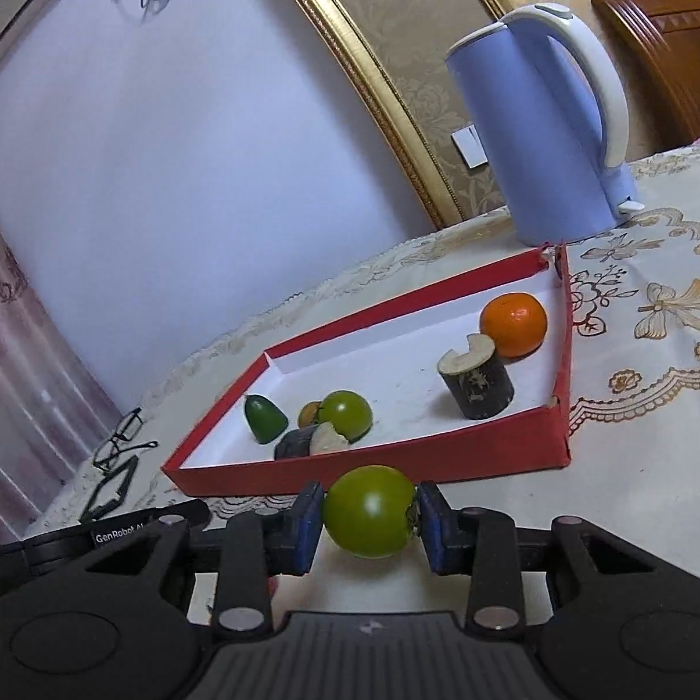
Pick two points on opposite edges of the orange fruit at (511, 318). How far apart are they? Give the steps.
Real span ≈ 4.0 cm
Endpoints: (494, 298), (536, 348)
Apparent span = √((536 - 494)² + (348 - 298)²) = 65 px
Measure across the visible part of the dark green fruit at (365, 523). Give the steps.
Real span ≈ 3.0 cm
Endpoints: (363, 557), (371, 465)
Apparent span = √((371 - 363)² + (557 - 465)²) = 92 px
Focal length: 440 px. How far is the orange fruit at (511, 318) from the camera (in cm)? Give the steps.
Distance = focal length × real span / apparent span = 440 × 4.0 / 65 = 27.1 cm
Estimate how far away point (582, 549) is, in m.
0.072
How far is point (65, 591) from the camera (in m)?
0.053
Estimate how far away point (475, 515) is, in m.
0.096
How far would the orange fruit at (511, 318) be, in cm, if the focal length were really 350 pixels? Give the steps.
Distance = focal length × real span / apparent span = 350 × 4.0 / 65 = 21.5 cm
